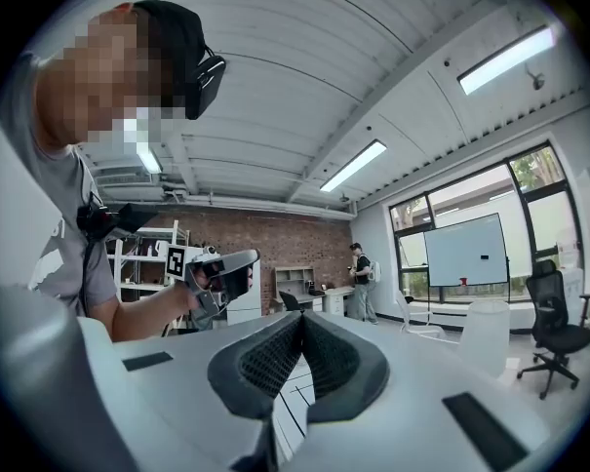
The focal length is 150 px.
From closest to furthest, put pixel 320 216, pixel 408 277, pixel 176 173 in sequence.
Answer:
pixel 176 173 < pixel 408 277 < pixel 320 216

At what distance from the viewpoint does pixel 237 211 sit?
9.657 feet

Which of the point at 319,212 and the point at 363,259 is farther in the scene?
the point at 319,212

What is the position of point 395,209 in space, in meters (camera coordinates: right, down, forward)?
(2.372, -0.653, 3.042)

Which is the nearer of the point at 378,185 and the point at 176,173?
the point at 176,173

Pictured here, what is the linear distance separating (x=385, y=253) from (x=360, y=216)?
3.991ft

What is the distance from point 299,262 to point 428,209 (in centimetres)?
296.2

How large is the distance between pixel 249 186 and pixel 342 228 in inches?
103.35

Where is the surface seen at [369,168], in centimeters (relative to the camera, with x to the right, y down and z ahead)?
(130.5, -121.7, 231.6)

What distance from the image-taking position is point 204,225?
2.632m

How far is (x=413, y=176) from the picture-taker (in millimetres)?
2275

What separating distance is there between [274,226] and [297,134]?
1937 mm

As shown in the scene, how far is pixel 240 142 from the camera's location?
5.732 ft

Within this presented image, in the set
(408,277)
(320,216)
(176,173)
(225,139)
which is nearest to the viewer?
(225,139)

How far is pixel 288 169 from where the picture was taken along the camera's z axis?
94.31 inches

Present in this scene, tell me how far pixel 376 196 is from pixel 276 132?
2650mm

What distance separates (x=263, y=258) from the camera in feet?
9.683

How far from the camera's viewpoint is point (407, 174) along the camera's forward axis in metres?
2.363

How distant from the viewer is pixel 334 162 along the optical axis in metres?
2.207

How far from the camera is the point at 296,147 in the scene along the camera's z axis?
1902 mm

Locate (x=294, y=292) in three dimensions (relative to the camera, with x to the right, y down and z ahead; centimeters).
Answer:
(-2.5, 117.7, 296.1)

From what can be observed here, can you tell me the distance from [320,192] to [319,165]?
124.9cm
